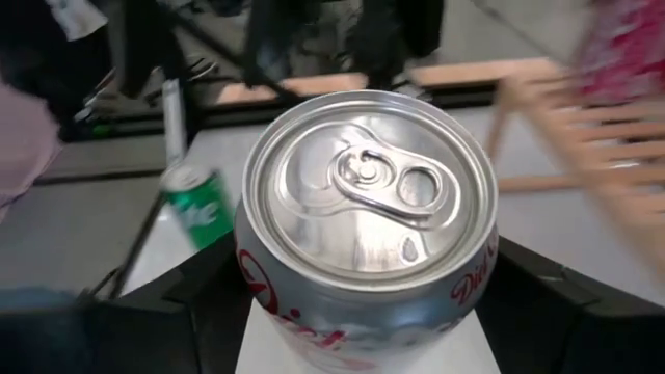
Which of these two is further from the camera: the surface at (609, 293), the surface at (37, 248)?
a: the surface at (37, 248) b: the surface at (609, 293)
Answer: a
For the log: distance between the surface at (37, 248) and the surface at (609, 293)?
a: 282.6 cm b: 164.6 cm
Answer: b
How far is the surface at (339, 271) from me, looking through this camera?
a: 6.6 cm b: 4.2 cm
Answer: a
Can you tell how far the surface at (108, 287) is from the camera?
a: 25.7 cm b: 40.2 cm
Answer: b
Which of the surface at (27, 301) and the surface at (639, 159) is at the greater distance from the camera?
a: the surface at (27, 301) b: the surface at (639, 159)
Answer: a
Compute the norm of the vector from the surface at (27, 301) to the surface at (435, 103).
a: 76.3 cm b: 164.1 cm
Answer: a
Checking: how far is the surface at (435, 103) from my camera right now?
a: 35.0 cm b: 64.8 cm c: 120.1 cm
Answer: b
